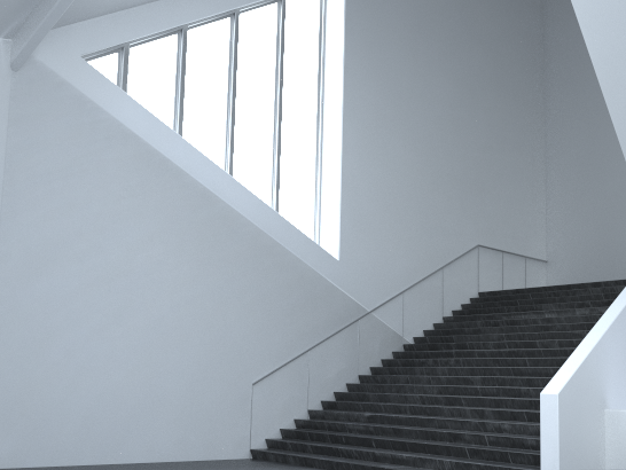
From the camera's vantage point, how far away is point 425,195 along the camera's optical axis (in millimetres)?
22348

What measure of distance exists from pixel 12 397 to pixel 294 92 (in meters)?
8.82

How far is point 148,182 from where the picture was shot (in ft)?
53.2

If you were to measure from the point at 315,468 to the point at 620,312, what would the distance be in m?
5.18

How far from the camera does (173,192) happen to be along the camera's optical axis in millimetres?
16609

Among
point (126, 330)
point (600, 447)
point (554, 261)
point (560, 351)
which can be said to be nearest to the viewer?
point (600, 447)

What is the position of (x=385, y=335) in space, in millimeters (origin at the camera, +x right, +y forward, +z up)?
(1477, 20817, -2041)

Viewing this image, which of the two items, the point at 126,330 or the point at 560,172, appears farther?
the point at 560,172

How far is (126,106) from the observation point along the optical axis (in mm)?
15961

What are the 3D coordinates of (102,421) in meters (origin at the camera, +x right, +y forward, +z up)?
(-3.15, 15.15, -2.79)

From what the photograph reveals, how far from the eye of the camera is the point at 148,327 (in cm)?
1597

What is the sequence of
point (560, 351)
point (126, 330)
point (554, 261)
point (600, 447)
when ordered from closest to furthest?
point (600, 447) → point (126, 330) → point (560, 351) → point (554, 261)

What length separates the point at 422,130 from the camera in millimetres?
22457

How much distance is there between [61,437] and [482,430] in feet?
20.1

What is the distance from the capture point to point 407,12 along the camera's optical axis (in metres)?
22.4

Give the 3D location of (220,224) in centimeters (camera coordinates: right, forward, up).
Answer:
(-159, 1740, 19)

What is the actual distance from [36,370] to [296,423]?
5683 millimetres

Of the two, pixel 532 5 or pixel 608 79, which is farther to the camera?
pixel 532 5

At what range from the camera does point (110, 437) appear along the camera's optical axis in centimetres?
1525

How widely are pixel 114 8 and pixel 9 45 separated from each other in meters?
2.15

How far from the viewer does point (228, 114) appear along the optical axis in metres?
18.6

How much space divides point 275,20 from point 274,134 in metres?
2.31

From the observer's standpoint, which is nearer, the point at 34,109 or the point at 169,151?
the point at 34,109
